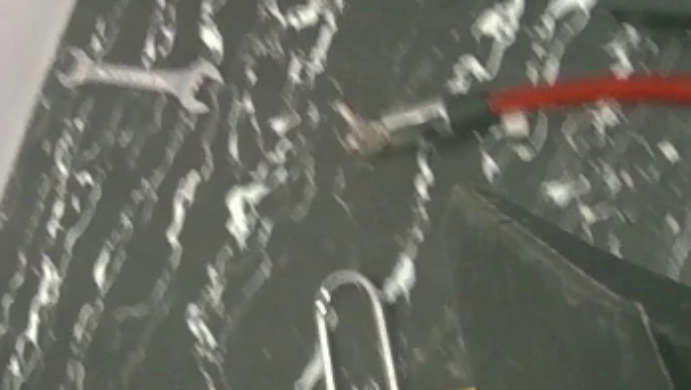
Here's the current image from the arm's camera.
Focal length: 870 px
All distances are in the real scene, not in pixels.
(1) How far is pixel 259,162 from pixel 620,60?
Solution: 0.232 metres.
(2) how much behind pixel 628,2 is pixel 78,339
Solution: 0.172 metres.
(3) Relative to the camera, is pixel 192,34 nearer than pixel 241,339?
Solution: No.
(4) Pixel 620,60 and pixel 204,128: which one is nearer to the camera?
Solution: Pixel 620,60.
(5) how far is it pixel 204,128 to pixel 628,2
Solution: 0.294 metres.
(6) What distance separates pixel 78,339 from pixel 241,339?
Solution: 0.148 metres.
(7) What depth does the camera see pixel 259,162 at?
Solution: 0.579 metres.
